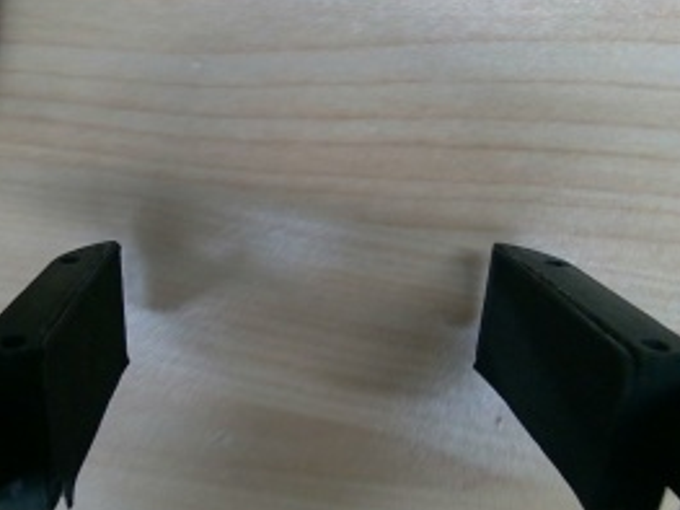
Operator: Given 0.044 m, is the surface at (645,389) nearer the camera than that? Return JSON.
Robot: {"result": false}
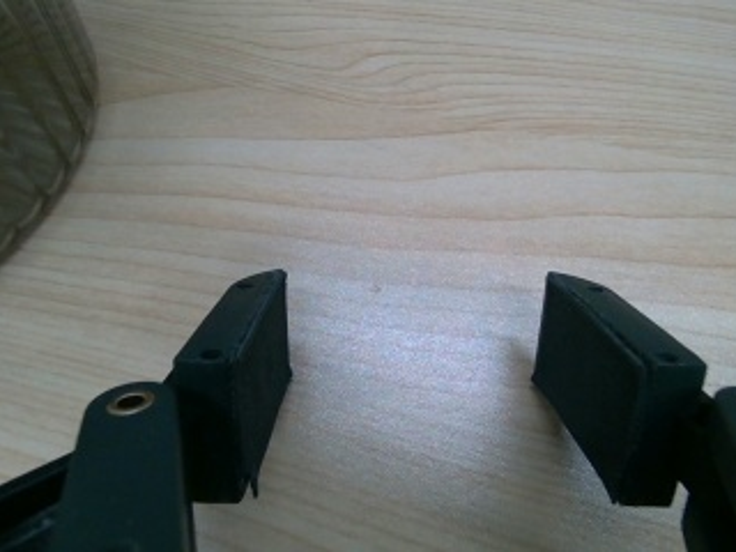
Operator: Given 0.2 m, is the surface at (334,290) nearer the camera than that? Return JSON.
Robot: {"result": true}
